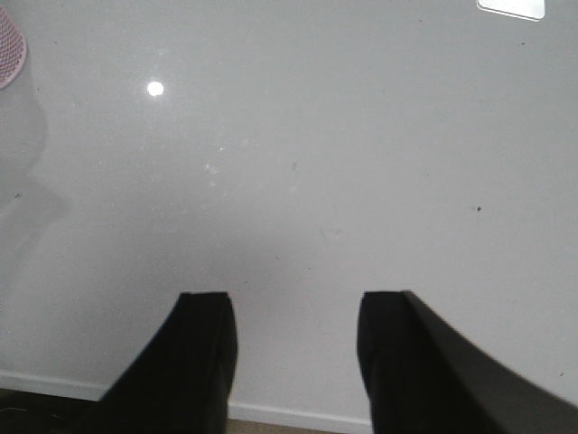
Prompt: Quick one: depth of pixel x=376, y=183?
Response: 0.353 m

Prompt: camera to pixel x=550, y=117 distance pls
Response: 0.392 m

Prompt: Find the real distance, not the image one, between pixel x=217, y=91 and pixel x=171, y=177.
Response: 0.082 m

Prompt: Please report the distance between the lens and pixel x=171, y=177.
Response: 0.336 m

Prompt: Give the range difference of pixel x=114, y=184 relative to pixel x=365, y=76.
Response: -0.055 m

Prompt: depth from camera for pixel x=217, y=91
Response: 0.363 m

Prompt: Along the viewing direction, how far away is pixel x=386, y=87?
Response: 0.383 m

